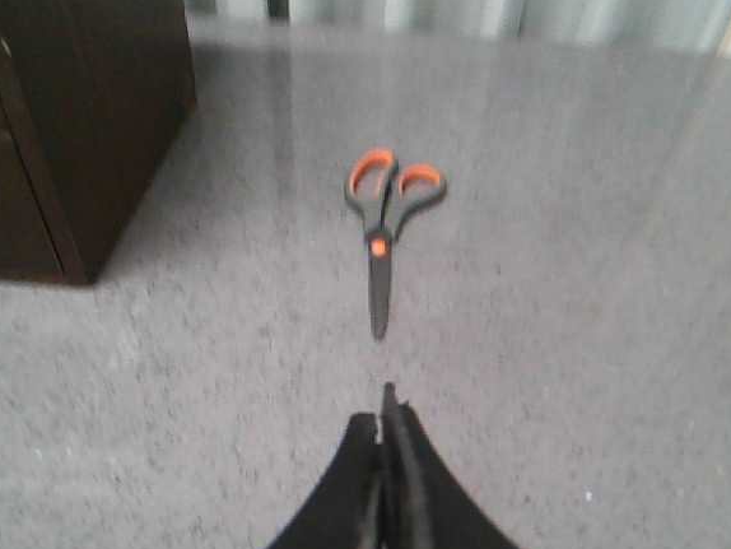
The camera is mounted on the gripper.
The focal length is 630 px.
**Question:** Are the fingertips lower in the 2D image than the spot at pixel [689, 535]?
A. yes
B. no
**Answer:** B

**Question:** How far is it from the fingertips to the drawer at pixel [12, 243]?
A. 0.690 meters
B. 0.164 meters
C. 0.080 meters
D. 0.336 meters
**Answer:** D

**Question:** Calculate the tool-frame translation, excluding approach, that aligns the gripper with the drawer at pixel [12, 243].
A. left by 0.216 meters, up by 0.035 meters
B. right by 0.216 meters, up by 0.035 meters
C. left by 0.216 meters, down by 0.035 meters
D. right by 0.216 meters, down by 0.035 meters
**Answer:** C

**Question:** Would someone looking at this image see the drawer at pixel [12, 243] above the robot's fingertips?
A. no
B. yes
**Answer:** B

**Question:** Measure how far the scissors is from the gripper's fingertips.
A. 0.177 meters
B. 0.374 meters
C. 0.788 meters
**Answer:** B

